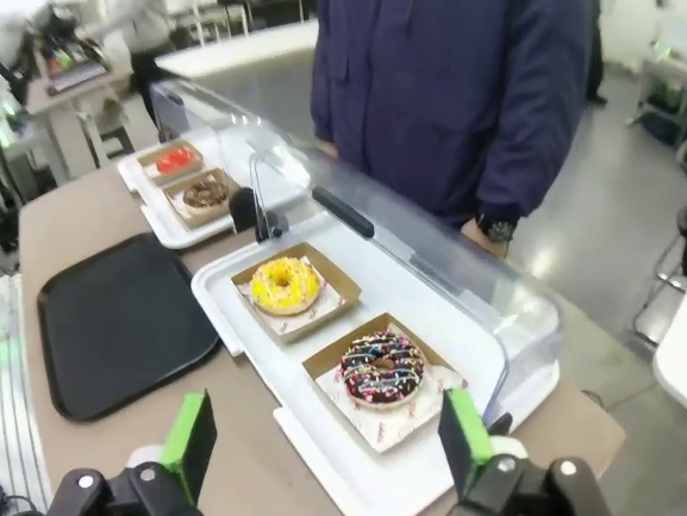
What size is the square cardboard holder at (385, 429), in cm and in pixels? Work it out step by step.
True span ≈ 12.4 cm
Opposite edges: (343, 415), (422, 341)
Span in the image = √((422 − 343)² + (415 − 341)²) = 108 px
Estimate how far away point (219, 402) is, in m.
0.487
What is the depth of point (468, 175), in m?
0.595
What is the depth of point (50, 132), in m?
1.931
